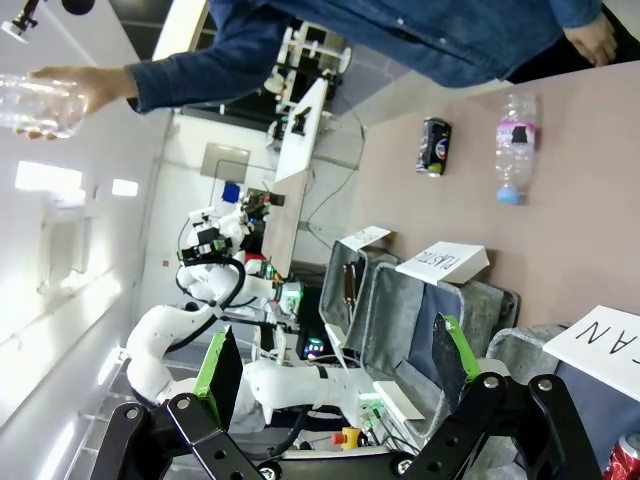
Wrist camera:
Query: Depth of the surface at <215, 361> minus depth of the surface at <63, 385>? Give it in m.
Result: -2.34 m
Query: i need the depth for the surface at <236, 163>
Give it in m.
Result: 4.70 m
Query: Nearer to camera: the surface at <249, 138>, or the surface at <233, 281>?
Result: The surface at <233, 281>
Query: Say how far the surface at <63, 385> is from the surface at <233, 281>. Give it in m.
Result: 2.75 m
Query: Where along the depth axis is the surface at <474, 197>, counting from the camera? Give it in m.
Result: 0.57 m
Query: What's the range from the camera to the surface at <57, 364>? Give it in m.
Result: 2.36 m
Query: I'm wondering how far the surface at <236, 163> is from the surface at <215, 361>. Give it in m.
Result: 4.87 m
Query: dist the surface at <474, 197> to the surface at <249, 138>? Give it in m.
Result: 4.50 m
